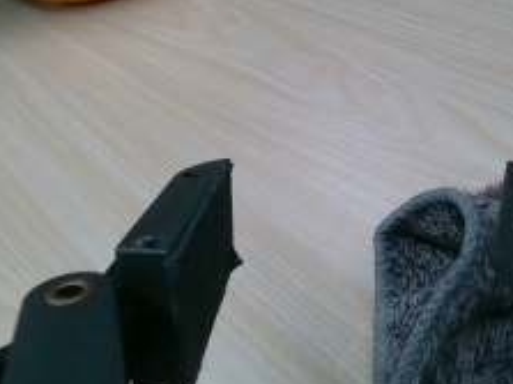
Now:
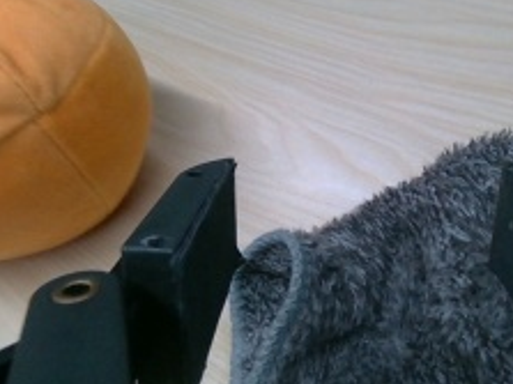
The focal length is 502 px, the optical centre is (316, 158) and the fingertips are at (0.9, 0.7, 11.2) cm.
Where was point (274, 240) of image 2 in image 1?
[437, 199]
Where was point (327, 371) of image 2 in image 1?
[489, 345]
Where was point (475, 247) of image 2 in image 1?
out of view
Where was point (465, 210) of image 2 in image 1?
out of view
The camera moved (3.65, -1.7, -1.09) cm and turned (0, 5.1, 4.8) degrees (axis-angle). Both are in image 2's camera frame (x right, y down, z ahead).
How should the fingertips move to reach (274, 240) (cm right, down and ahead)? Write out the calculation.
In image 1: (437, 199)
Lens distortion: small
Without the rotation = (437, 199) rotated by (0, -5.1, -4.8) degrees = (394, 190)
Disparity in x = 394 - 274 = 120 px
Pixels from centre = 394 - 316 = 78 px
Depth = (focal length * move right - pixels from centre * move ahead) / disparity = (502 * 3.65 - 78 * (-1.09)) / 120 = (1832.3 - (-85.02)) / 120 = 1917.32 / 120 = 16.0 cm
Right of the camera = (x - centre x) * depth / focal length = (274 - 316) * 16.0 / 502 = -1.3 cm
Down from the camera = (y - centre y) * depth / focal length = (240 - 158) * 16.0 / 502 = 2.6 cm
From the fingertips = (right, down, depth) - fingertips = (-1.3, 2.6, 16.0) - (0.9, 0.7, 11.2) = (-2.2, 1.9, 4.8) cm
Between the fingers? no
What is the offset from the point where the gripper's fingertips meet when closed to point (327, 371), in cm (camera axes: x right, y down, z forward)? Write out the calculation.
In image 1: (489, 345)
Lens distortion: small
Without the rotation = (489, 345) rotated by (0, -5.1, -4.8) degrees = (455, 327)
Disparity in x = 455 - 327 = 128 px
Pixels from centre = 455 - 316 = 139 px
Depth = (focal length * move right - pixels from centre * move ahead) / disparity = (502 * 3.65 - 139 * (-1.09)) / 128 = (1832.3 - (-151.51)) / 128 = 1983.81 / 128 = 15.5 cm
Right of the camera = (x - centre x) * depth / focal length = (327 - 316) * 15.5 / 502 = 0.3 cm
Down from the camera = (y - centre y) * depth / focal length = (371 - 158) * 15.5 / 502 = 6.6 cm
From the fingertips = (right, down, depth) - fingertips = (0.3, 6.6, 15.5) - (0.9, 0.7, 11.2) = (-0.6, 5.9, 4.3) cm
Between the fingers? no
